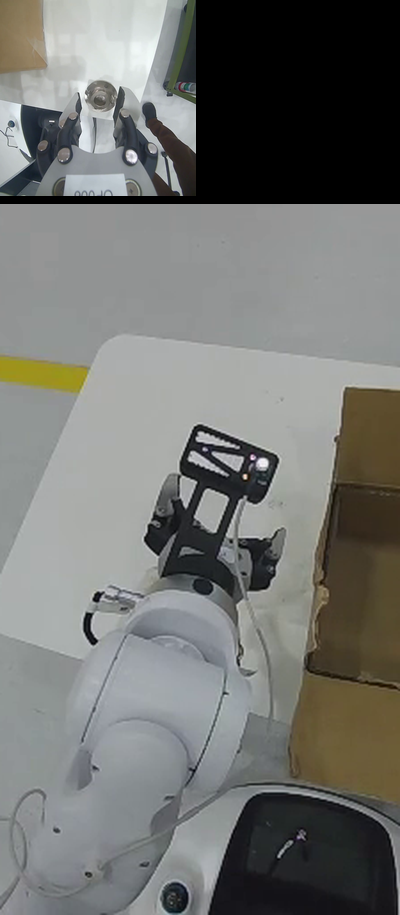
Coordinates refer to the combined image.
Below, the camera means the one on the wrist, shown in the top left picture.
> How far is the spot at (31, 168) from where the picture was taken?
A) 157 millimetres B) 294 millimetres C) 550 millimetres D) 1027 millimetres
C)
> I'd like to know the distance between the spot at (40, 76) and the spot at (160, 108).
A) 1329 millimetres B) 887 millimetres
B)
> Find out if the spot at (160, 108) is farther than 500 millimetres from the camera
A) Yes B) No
A)
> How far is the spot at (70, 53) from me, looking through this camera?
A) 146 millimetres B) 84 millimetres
A)
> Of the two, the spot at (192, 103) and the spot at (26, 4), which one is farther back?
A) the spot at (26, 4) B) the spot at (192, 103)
B)
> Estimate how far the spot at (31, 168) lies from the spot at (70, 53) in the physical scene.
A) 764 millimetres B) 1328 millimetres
A)
